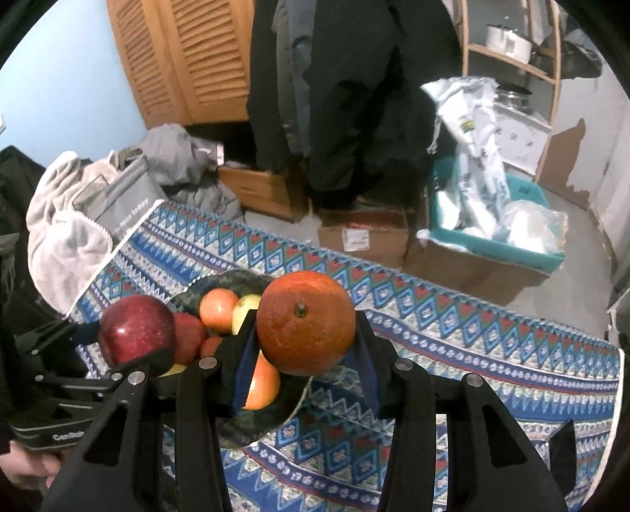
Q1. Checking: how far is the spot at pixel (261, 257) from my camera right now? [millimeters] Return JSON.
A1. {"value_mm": 387}

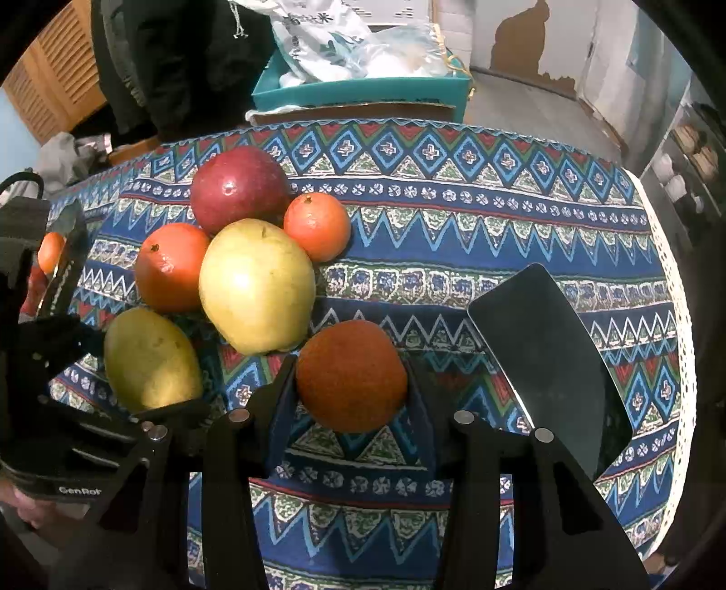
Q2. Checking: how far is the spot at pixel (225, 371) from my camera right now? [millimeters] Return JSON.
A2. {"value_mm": 170}

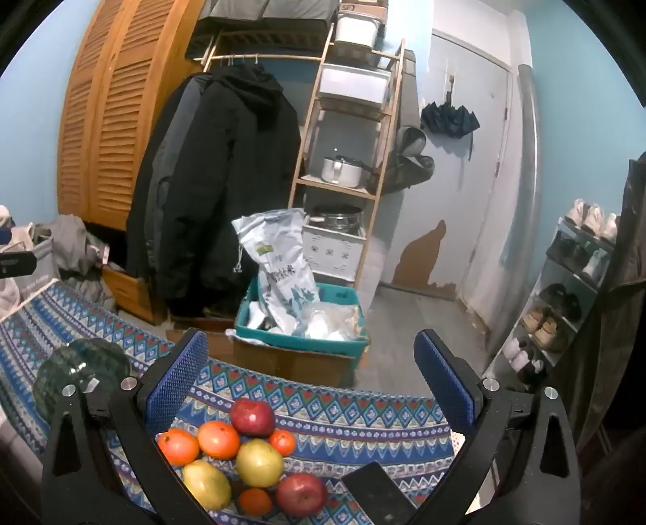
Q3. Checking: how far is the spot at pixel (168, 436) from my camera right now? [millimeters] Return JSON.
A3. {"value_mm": 237}

